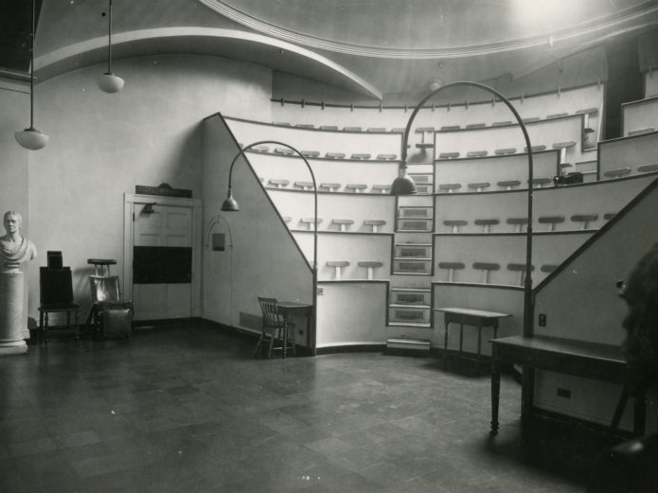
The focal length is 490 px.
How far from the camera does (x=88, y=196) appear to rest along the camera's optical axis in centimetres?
1015

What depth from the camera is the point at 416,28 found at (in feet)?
41.6

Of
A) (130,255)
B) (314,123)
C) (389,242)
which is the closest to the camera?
(389,242)

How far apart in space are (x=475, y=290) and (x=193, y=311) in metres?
6.66

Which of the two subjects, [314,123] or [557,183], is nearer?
[557,183]

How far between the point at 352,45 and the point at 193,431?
37.2ft

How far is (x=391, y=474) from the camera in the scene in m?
3.71

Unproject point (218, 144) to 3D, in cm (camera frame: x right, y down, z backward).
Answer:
(-251, -232, -1103)

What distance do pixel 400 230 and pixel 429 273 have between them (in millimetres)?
1097

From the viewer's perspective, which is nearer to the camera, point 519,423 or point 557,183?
point 519,423

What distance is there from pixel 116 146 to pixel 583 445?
10.0 metres

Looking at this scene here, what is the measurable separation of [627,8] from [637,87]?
1695mm

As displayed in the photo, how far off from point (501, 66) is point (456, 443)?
472 inches

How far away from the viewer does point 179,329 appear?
1056cm

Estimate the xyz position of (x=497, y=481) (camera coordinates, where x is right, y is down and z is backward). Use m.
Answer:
(1.26, 1.76, -3.65)

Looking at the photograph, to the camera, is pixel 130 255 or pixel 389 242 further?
pixel 130 255

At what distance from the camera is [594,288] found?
15.3ft

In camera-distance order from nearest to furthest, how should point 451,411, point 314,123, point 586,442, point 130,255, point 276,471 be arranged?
point 276,471
point 586,442
point 451,411
point 130,255
point 314,123

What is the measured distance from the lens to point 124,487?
11.2 feet

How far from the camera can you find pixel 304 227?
33.7ft

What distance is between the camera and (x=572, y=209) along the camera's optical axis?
7651mm

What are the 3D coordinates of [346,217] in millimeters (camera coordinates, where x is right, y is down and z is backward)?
(363, -592, -9830)

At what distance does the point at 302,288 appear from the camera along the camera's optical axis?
27.6 feet
